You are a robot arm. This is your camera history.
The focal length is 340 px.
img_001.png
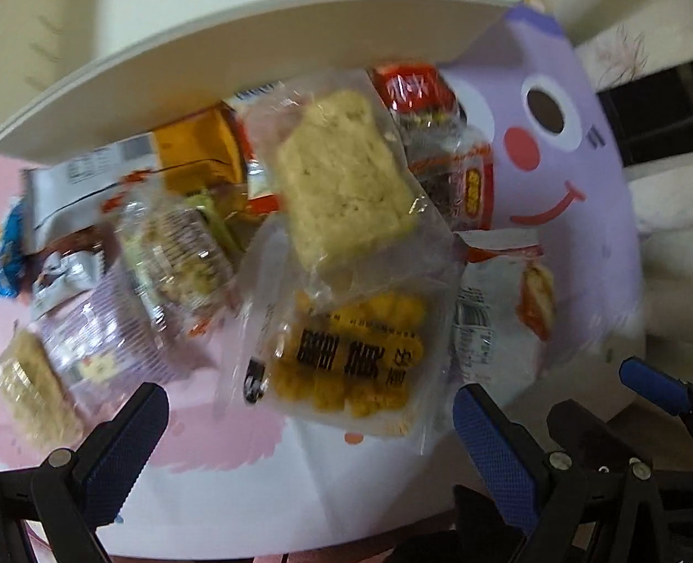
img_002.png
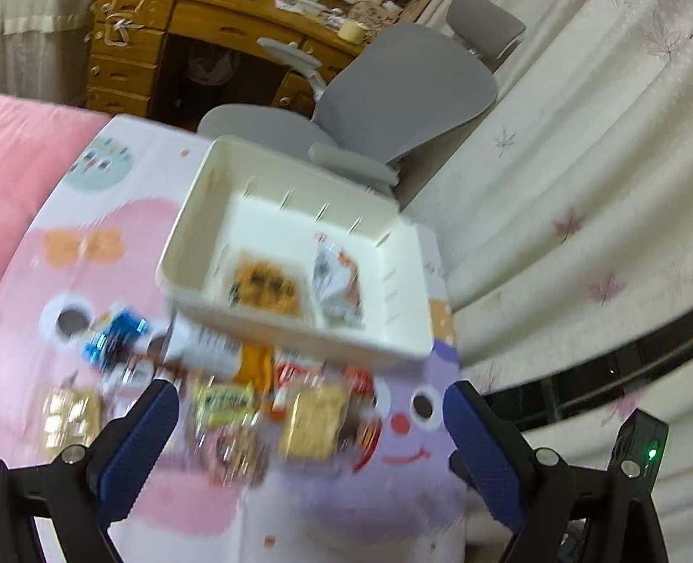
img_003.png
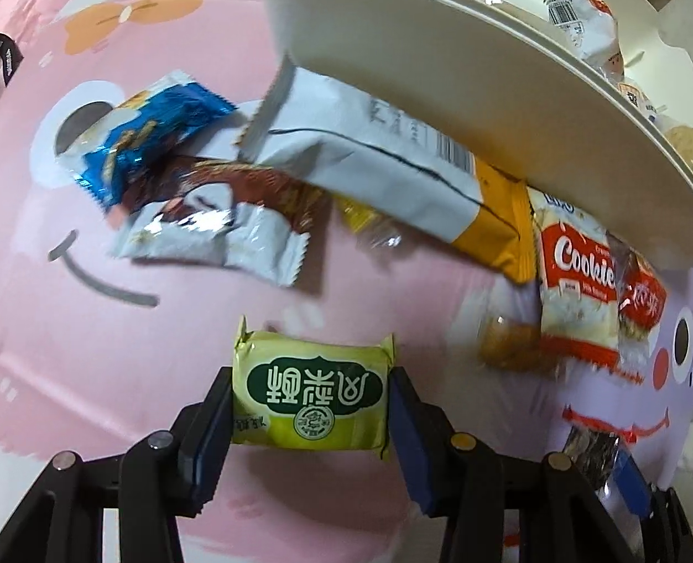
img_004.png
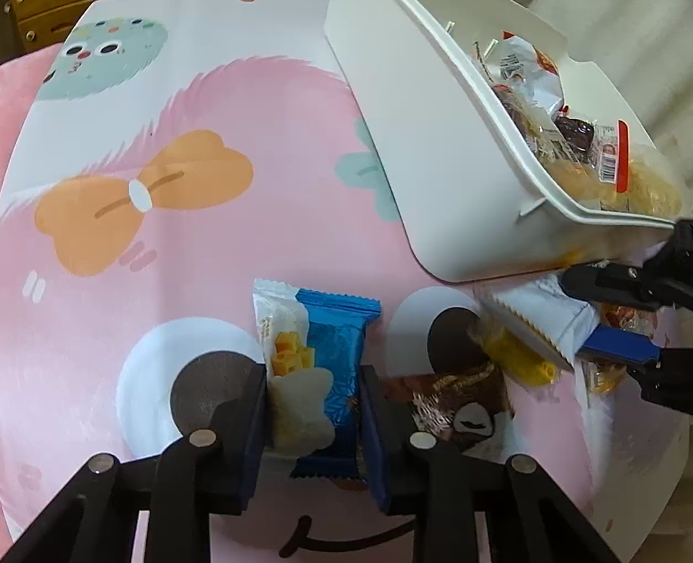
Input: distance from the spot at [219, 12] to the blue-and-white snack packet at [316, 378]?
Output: Around 28.6 centimeters.
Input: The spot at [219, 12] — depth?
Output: Around 20.2 centimeters.
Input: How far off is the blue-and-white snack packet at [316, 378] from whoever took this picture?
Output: Around 11.2 centimeters.
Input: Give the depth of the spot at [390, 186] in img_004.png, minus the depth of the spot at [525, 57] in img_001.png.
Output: -2.7 centimeters.
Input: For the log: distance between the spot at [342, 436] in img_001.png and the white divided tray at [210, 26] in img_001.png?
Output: Around 21.0 centimeters.
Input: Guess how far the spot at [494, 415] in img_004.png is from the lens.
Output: Around 13.0 centimeters.
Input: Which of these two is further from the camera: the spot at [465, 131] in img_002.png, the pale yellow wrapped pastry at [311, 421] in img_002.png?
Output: The spot at [465, 131] in img_002.png.
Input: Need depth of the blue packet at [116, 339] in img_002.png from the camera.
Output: Around 28.0 centimeters.
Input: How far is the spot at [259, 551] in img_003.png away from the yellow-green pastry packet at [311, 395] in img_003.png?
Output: Around 10.0 centimeters.
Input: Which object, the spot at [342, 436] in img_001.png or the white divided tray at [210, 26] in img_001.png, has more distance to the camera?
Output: The spot at [342, 436] in img_001.png.
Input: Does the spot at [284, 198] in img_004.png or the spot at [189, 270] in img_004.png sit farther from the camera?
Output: The spot at [284, 198] in img_004.png.
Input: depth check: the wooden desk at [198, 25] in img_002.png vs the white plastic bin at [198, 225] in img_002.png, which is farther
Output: The wooden desk.
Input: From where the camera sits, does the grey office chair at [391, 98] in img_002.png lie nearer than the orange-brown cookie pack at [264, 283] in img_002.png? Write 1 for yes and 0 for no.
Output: 0
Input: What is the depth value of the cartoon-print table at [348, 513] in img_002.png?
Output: Around 32.8 centimeters.
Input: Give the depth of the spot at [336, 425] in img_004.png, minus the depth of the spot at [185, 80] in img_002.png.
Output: -117.7 centimeters.
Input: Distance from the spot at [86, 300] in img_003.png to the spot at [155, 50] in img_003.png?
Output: Around 14.3 centimeters.
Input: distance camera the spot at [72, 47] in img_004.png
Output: Around 14.9 centimeters.
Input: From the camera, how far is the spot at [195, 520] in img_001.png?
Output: Around 17.3 centimeters.
